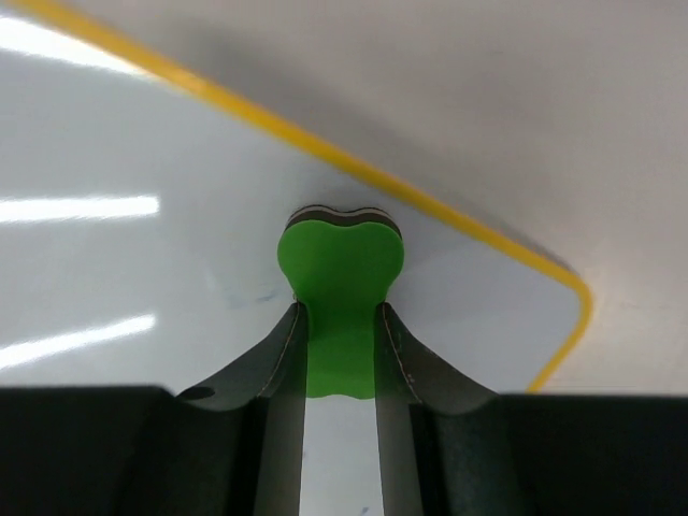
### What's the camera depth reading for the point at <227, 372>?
The depth of the point at <227, 372> is 8.7cm.

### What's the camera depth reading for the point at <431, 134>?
The depth of the point at <431, 134> is 19.2cm.

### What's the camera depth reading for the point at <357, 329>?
The depth of the point at <357, 329> is 14.8cm.

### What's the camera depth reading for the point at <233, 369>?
The depth of the point at <233, 369> is 8.9cm.

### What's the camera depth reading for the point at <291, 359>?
The depth of the point at <291, 359> is 9.6cm.

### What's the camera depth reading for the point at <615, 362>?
The depth of the point at <615, 362> is 20.9cm.

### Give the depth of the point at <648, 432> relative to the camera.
The point at <648, 432> is at a depth of 3.1cm.

